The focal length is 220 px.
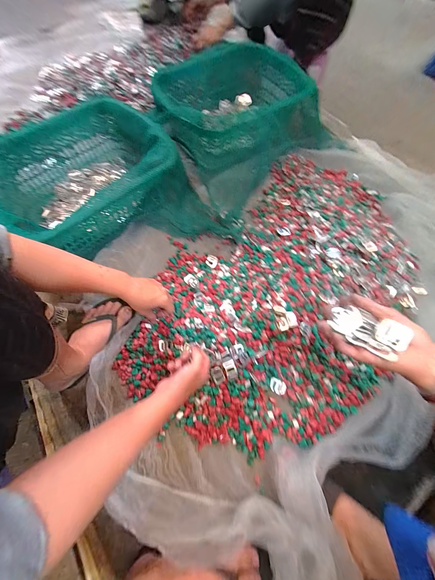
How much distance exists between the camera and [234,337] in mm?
496

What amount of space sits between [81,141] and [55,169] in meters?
0.119

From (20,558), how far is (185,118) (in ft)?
2.730

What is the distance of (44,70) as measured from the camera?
0.923 meters

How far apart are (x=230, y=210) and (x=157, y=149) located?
0.257 m

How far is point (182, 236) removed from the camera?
0.658 m

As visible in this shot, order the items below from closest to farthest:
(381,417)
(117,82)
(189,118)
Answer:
(381,417) < (189,118) < (117,82)

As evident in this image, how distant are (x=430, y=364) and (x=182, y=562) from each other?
1.473ft

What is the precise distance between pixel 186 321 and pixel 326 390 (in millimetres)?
358

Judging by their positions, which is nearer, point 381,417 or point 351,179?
point 381,417

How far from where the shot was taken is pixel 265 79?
2.911 feet

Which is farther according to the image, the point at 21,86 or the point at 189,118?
the point at 21,86

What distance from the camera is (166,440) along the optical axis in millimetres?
449

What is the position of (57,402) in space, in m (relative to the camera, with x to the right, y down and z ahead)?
(-0.355, 0.249, 0.484)

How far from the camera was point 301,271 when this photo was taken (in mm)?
559

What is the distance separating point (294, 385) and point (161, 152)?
65.0cm

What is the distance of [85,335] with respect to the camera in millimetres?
480

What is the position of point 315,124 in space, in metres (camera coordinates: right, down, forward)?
(0.352, -0.594, 0.785)

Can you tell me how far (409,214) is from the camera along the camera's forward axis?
697 millimetres

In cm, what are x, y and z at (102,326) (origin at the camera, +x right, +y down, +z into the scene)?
(-26.3, 8.2, 49.8)

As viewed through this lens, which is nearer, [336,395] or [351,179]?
[336,395]

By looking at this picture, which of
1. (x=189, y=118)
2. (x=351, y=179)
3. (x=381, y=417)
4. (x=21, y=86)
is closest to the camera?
(x=381, y=417)

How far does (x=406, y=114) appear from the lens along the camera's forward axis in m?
1.141
